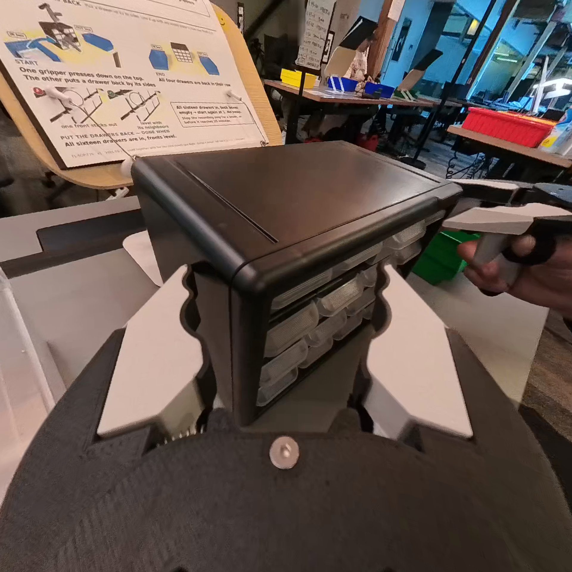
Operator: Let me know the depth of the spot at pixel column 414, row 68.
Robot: 110.6 inches
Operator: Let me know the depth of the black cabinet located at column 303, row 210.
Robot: 6.1 inches
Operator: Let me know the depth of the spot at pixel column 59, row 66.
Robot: 9.6 inches
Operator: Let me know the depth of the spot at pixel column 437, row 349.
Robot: 3.0 inches
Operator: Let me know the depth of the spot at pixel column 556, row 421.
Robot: 41.2 inches
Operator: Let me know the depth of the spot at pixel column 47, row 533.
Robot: 1.7 inches
